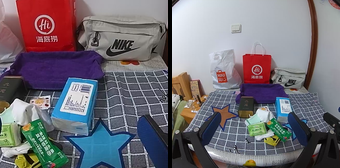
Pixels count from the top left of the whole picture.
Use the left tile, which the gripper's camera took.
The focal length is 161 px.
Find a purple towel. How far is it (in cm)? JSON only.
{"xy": [57, 69], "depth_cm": 63.0}
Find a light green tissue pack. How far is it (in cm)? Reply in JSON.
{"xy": [6, 135], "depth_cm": 31.8}
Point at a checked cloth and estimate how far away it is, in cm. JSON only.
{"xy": [144, 99], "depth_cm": 44.8}
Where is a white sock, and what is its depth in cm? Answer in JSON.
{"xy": [25, 111], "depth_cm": 35.1}
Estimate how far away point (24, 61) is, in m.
0.68
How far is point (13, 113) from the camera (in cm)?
36.8
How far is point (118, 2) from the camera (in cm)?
67.5
